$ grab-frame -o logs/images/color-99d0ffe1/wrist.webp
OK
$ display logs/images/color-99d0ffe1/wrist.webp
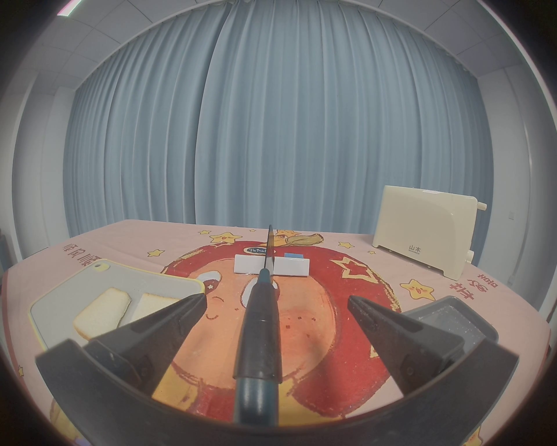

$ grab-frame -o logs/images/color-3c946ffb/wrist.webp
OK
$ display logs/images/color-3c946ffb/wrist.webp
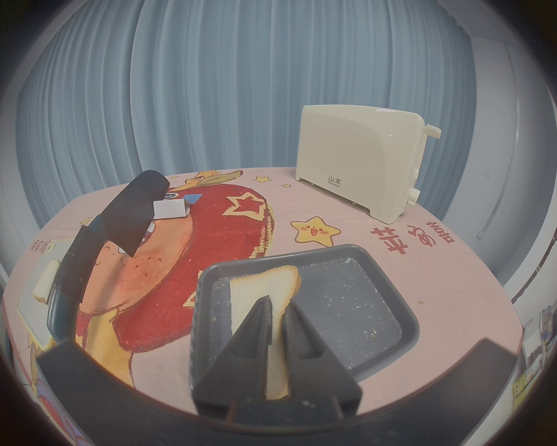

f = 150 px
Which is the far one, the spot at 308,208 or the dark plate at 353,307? The spot at 308,208.
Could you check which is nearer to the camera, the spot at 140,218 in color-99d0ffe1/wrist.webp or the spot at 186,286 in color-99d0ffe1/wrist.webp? The spot at 186,286 in color-99d0ffe1/wrist.webp.
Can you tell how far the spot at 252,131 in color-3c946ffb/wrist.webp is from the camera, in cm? 75.9 centimetres.
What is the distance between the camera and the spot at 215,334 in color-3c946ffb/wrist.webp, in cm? 8.4 centimetres.
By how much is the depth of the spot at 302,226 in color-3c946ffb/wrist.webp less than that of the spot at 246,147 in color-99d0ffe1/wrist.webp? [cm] 69.4 centimetres.
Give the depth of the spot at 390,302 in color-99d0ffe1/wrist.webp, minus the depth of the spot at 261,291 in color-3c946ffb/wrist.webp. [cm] 6.3 centimetres.
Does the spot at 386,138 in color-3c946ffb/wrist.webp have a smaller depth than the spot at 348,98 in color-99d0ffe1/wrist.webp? Yes.
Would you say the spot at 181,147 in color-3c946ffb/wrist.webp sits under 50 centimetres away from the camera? No.
